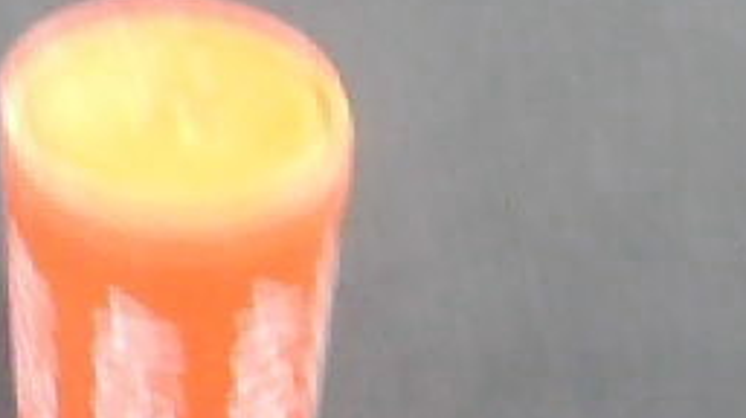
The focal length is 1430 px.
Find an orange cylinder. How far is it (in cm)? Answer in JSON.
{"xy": [175, 126], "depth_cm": 15.7}
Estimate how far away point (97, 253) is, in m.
0.152
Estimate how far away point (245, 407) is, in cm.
17.2
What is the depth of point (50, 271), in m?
0.159
